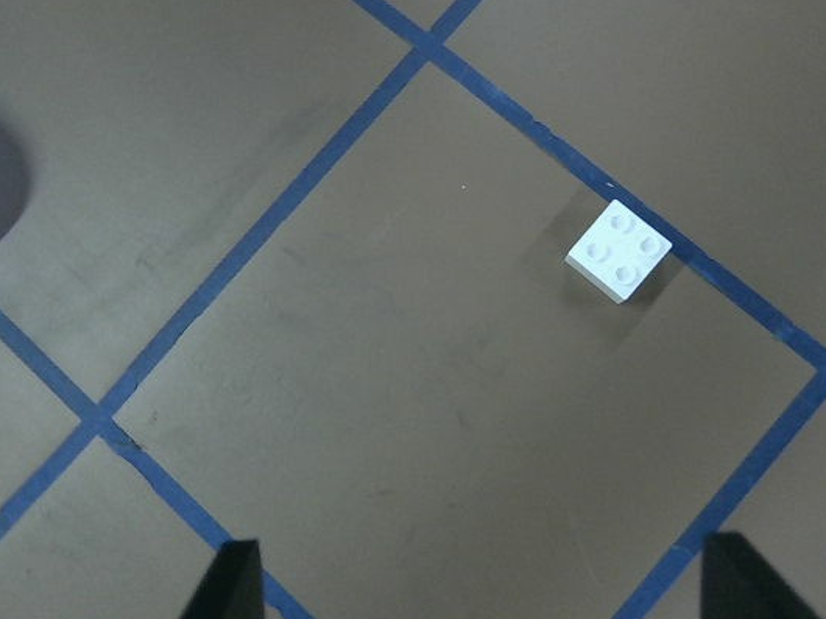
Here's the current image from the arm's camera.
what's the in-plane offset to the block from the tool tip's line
0.072 m to the right, then 0.059 m up
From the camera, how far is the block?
about 0.312 m
